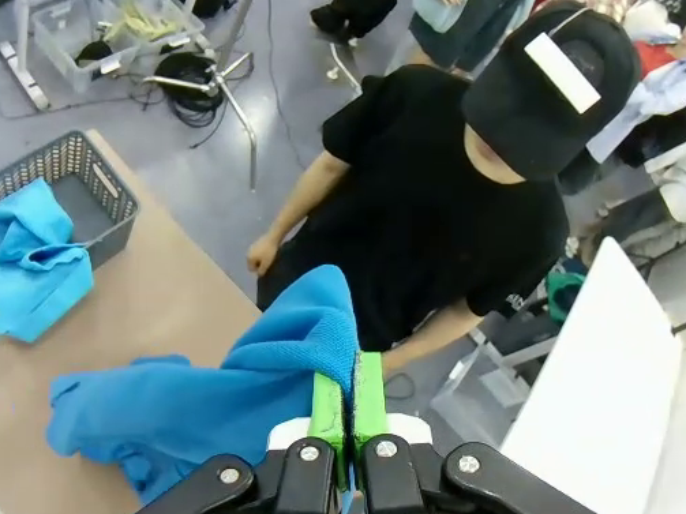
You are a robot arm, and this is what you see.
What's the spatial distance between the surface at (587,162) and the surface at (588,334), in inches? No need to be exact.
45
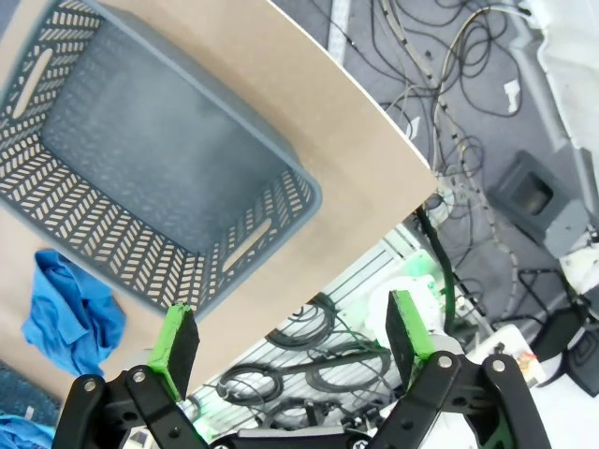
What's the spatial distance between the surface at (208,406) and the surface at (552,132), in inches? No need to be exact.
77
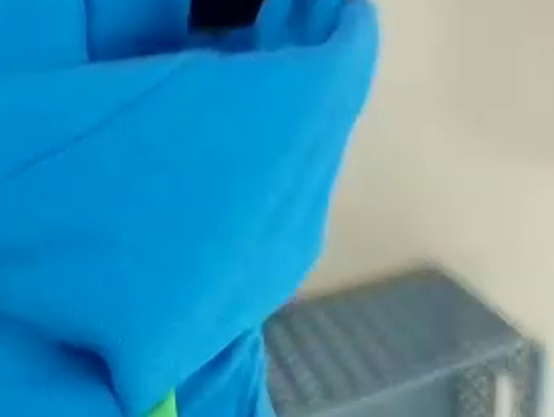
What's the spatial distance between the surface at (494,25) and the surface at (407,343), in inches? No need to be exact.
9
